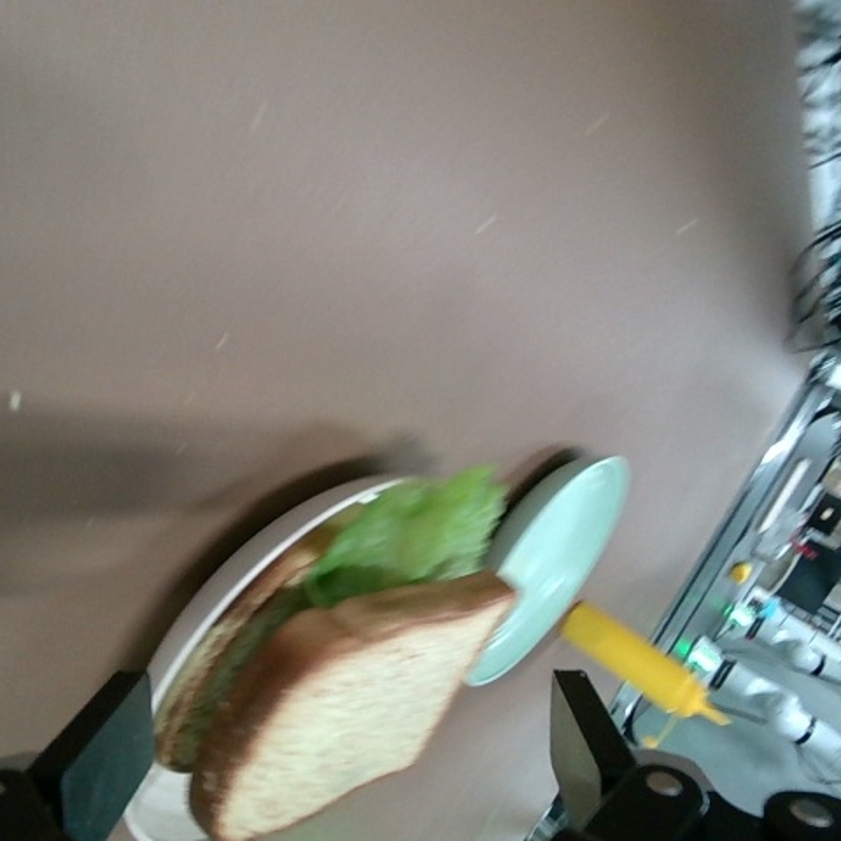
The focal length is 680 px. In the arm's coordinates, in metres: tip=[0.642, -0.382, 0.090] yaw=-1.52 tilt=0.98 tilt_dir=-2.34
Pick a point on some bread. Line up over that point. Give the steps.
Bread: pixel (342, 699)
Spot straight below the gripper: (140, 480)
Gap right in the image: about 0.015 m
Gap up in the image: about -0.069 m
Image right, in the arm's axes = (cos(yaw), sin(yaw)) = (cos(-1.52), sin(-1.52)) = (0.051, -0.999)
Image up, in the arm's axes = (-sin(yaw), cos(yaw)) = (0.999, 0.051)
Move = gap right * image right + gap up * image up = 0.015 * (0.051, -0.999) + (-0.069) * (0.999, 0.051) = (-0.068, -0.019) m
Goal = tip + move = (0.642, -0.382) + (-0.068, -0.019) = (0.574, -0.401) m
Distance to move = sqrt((-0.068)^2 + (-0.019)^2) = 0.071 m
Lined up before the move (within 0.02 m)? 0.071 >= 0.02, so no
